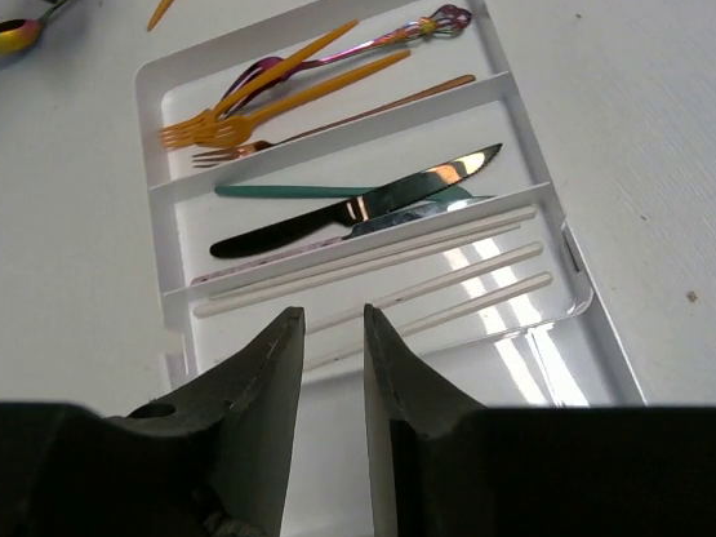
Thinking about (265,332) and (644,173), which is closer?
(265,332)

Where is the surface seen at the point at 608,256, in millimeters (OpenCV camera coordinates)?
(159, -8, 320)

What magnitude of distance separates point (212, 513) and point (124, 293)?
1.188 ft

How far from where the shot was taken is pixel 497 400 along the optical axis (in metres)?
0.32

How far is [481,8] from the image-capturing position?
1.161 feet

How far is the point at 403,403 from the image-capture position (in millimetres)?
81

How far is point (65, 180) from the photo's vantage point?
42.2cm

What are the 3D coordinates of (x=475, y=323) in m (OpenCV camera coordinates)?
(0.075, 0.035, 0.325)

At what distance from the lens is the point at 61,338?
390 mm

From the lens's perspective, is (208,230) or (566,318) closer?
(566,318)

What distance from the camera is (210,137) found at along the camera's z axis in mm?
387

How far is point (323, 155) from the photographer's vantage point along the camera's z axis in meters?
0.37

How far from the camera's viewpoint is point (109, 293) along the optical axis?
39.0 centimetres

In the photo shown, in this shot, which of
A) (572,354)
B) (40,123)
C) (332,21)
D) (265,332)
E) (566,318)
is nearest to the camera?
(265,332)

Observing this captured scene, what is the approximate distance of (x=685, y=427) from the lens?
0.03m

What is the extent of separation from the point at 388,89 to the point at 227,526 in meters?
0.35

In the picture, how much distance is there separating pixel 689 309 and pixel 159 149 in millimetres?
385

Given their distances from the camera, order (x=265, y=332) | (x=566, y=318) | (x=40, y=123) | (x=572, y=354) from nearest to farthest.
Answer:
1. (x=265, y=332)
2. (x=566, y=318)
3. (x=572, y=354)
4. (x=40, y=123)

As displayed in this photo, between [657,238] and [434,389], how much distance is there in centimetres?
29.0

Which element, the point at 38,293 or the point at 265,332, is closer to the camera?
the point at 265,332

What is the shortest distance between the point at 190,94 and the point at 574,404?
0.36m

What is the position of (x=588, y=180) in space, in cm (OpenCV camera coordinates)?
(15.2, -5.8, 33.2)

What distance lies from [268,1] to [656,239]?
0.35m
